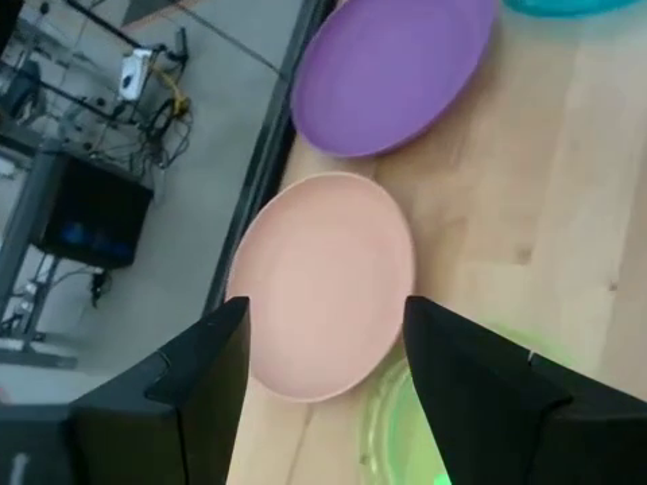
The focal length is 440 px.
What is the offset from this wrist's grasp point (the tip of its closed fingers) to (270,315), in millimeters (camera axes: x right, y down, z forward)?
(-52, 49, 299)

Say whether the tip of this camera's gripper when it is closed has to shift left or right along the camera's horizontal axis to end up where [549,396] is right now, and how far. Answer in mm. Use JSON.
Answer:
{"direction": "right", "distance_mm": 30}

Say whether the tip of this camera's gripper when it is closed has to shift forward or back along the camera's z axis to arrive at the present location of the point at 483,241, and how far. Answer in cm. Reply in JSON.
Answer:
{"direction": "forward", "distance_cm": 20.2}

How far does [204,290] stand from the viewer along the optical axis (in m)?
2.072

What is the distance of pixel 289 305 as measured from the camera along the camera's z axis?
40.1 centimetres

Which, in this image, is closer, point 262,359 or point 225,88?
point 262,359

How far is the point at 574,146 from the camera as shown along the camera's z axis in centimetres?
29.8

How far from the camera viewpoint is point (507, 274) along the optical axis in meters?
0.295

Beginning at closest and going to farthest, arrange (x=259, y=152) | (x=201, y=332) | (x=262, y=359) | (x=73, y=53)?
(x=201, y=332)
(x=262, y=359)
(x=259, y=152)
(x=73, y=53)

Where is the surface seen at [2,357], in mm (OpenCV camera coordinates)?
(-1883, 676, 2375)

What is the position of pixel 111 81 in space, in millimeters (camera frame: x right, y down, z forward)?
(-1694, -1286, 3342)

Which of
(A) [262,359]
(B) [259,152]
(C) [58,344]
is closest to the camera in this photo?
(A) [262,359]

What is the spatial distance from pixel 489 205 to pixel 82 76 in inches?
155.52

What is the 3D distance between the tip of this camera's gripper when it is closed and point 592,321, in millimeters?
213

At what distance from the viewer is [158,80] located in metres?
3.004

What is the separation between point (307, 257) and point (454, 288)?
14.3 cm

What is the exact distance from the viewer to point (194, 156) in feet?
8.262

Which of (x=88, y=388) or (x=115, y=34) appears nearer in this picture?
(x=88, y=388)

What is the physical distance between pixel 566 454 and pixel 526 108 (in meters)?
0.320

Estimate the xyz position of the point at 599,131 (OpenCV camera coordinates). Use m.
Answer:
(0.174, -0.071, 0.292)

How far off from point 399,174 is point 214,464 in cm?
32.7

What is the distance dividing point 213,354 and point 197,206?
93.15 inches

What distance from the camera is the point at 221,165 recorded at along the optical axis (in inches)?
91.42

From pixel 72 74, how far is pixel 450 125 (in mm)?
3892

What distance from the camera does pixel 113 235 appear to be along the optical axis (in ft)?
8.145

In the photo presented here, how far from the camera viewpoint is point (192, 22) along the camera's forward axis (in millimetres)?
3169

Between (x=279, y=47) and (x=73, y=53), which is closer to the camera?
(x=279, y=47)
